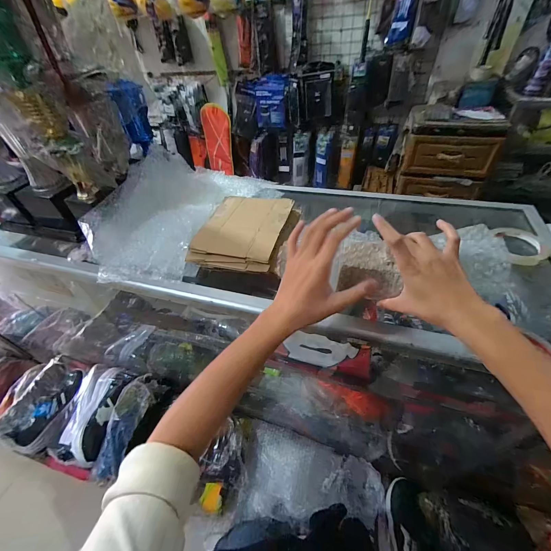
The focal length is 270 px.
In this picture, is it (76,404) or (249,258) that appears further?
(76,404)

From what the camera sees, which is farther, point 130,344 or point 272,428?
point 130,344

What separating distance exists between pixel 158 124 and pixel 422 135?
186.4cm

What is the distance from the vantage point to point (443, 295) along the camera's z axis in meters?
0.297

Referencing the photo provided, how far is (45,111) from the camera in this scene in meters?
0.458

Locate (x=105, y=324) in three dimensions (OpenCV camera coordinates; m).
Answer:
(-0.726, 0.211, 1.138)

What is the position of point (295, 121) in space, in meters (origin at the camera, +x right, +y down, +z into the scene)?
(0.137, -1.037, 1.789)

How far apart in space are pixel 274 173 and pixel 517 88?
143.7 cm

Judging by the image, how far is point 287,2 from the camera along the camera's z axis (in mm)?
1503

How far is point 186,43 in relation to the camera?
1.788 meters

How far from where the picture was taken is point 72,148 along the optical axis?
49.1 cm

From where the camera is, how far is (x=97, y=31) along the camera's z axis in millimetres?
551

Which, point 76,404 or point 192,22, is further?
point 192,22

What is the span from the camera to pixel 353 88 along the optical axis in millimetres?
1547

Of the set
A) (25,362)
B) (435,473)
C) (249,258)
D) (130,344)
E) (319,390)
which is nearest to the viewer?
(249,258)

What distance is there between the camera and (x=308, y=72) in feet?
5.292

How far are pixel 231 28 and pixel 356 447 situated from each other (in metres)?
2.277

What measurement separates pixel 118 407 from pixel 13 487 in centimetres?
95.8

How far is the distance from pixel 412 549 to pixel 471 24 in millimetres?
2192

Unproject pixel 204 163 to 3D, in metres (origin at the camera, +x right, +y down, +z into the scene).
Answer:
(-0.587, -0.926, 2.192)

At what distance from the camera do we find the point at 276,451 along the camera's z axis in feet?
2.743

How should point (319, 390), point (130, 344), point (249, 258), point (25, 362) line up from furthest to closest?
point (25, 362) > point (130, 344) > point (319, 390) > point (249, 258)

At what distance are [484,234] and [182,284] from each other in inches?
18.95
